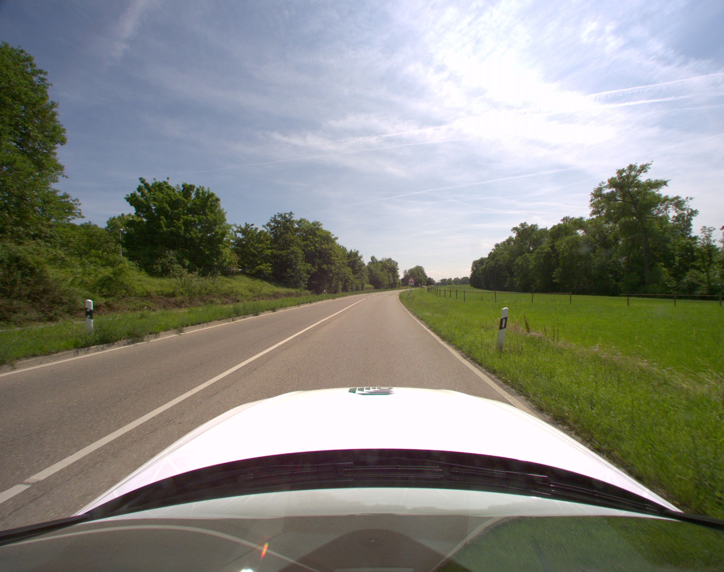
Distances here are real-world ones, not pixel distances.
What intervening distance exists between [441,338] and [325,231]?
40.5m

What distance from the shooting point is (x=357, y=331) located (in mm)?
8805

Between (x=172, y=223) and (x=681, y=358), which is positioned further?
(x=172, y=223)

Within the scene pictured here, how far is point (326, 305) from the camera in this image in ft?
69.5

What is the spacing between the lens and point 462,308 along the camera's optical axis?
19894 millimetres

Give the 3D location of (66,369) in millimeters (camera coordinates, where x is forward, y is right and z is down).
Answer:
(4812, -5335, 1498)

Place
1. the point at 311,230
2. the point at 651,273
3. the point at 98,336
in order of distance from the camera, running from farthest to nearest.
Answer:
the point at 651,273 → the point at 311,230 → the point at 98,336

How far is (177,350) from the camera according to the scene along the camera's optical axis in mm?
6218

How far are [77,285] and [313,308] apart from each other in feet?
37.8

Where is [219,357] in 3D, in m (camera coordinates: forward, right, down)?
(5.74, -3.12, 1.52)

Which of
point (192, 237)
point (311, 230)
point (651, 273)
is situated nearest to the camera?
point (192, 237)

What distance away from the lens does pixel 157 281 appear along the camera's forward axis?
18.2m

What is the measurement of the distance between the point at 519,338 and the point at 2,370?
35.1 feet

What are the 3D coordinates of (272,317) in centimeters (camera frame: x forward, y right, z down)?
(1297, -453, 156)

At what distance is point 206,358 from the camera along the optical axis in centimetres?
565

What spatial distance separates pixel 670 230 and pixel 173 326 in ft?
351

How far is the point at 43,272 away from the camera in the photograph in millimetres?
9908

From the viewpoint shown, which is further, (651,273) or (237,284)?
(651,273)

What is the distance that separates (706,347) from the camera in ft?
23.6

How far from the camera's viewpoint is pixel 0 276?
8655 millimetres

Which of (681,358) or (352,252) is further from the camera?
(352,252)

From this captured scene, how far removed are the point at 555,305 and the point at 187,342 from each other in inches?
988

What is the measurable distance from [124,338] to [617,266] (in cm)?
10308
